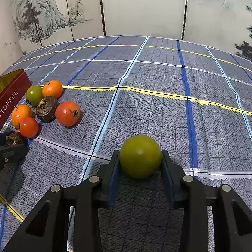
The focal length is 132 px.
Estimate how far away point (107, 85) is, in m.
0.201
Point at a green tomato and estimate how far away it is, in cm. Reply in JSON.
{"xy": [140, 156], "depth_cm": 9.3}
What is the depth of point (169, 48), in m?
0.315
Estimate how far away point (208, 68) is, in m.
0.248
